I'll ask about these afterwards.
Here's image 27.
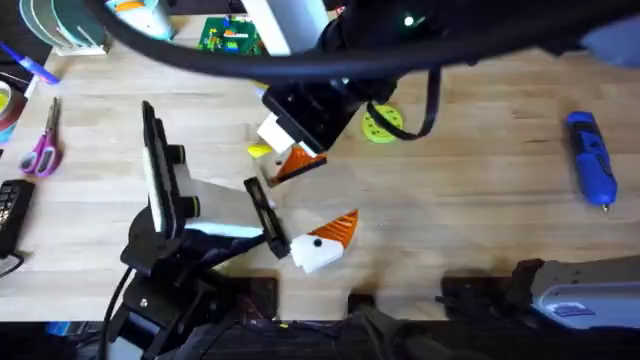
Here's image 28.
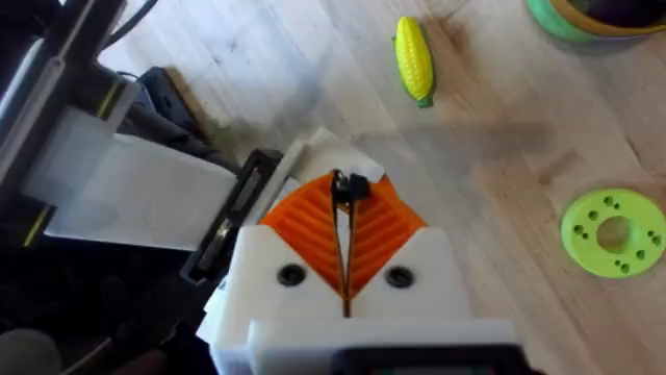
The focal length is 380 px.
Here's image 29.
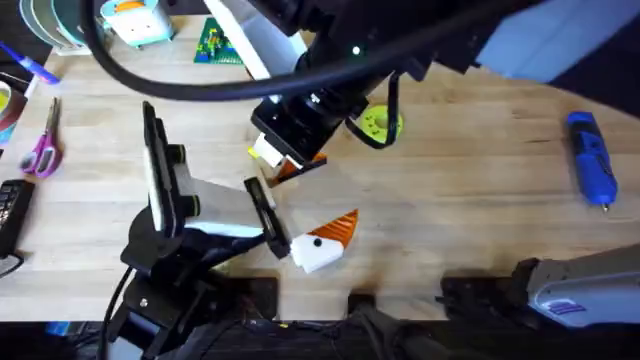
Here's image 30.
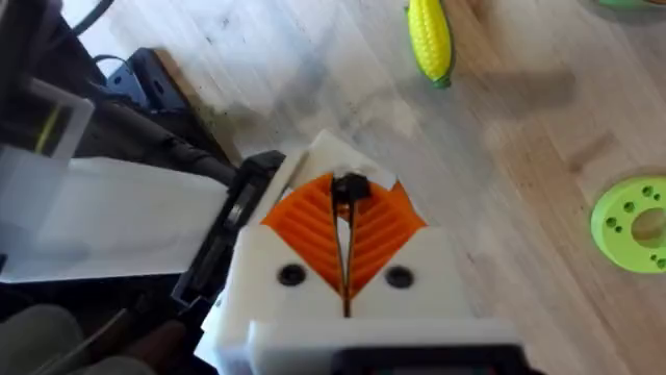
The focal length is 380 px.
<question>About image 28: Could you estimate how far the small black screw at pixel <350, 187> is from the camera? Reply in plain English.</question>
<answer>Depth: 17.9 cm.</answer>
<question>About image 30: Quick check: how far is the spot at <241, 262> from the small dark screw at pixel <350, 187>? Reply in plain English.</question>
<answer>Best guess: 6.5 cm.</answer>
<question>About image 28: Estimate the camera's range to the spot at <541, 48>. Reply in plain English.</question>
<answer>Around 39.9 cm.</answer>
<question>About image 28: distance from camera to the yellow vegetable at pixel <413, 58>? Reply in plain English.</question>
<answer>About 38.4 cm from the camera.</answer>
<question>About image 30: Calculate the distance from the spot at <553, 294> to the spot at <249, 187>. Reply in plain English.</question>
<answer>Close to 33.5 cm.</answer>
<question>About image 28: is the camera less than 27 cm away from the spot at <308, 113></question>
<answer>no</answer>
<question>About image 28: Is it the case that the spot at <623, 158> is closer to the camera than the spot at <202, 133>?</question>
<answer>yes</answer>
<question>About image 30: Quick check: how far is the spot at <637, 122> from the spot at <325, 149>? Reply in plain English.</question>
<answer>I get 30.8 cm.</answer>
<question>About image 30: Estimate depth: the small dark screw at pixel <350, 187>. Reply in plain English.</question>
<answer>Somewhere near 17.7 cm.</answer>
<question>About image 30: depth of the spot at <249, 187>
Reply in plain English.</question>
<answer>About 22.4 cm.</answer>
